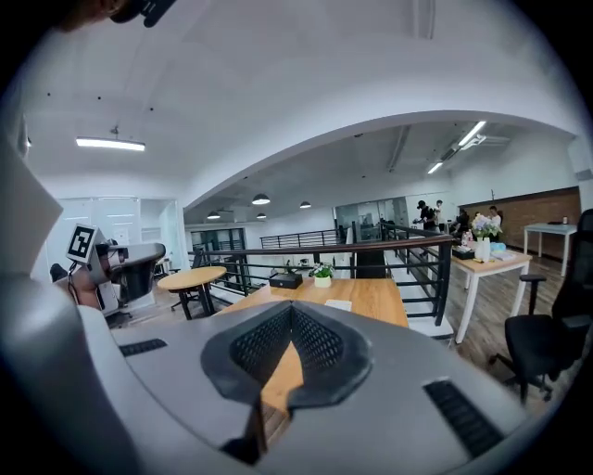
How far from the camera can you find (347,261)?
15.391ft

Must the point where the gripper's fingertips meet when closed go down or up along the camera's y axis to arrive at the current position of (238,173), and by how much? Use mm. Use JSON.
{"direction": "up", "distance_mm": 960}

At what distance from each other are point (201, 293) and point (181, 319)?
84.5 cm

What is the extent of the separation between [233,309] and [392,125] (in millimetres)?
2094

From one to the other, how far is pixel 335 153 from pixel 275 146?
3.17 m

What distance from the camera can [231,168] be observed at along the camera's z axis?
1989 mm

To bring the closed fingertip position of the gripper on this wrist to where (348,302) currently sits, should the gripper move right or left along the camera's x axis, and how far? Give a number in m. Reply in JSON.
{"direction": "right", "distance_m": 0.275}

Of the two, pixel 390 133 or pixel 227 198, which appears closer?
pixel 390 133

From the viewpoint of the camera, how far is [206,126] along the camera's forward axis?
6.943ft

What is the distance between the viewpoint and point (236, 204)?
21.568 feet

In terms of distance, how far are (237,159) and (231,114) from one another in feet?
3.27

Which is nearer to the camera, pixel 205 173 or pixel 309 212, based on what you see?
pixel 205 173

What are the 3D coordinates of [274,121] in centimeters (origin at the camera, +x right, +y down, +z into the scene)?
(-25.5, -148.1, 153.8)

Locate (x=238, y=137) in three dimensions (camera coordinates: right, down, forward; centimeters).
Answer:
(-88.5, -153.3, 189.1)

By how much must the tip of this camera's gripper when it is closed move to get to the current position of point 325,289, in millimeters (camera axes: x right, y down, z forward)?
(231, 345, 839)

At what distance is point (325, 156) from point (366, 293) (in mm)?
4405

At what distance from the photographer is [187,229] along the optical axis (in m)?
5.26

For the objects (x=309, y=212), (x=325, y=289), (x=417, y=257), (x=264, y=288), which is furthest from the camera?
(x=309, y=212)

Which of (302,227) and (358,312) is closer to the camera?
(358,312)

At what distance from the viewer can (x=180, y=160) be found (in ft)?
9.21

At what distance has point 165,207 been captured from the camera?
342.1 centimetres

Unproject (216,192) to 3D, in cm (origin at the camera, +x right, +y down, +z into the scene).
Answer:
(-152.9, -81.7, 249.2)

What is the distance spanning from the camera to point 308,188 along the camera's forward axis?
260.75 inches

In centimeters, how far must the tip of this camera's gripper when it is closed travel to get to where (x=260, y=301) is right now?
89.0

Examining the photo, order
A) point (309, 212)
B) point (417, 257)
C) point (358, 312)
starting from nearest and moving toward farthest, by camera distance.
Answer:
point (358, 312), point (417, 257), point (309, 212)

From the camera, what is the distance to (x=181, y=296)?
1581 millimetres

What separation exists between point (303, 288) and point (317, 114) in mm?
1750
